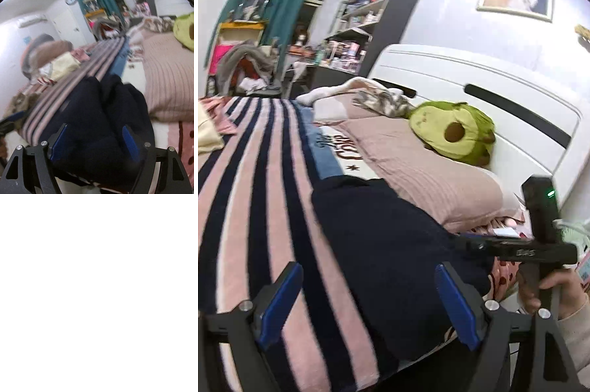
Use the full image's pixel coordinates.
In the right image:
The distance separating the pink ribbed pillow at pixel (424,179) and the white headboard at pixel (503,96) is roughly 58.6 cm.
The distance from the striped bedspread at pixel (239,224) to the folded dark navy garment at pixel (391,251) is 22.9 cm.
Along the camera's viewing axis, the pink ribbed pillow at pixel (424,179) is 46.8 cm out.
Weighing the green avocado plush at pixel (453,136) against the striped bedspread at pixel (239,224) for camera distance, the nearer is the striped bedspread.
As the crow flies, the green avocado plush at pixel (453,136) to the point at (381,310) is 64.0 cm.
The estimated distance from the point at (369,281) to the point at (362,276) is 1.2 cm.
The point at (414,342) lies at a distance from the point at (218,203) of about 35.6 cm.
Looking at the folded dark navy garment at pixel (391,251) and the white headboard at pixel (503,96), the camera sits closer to the folded dark navy garment.
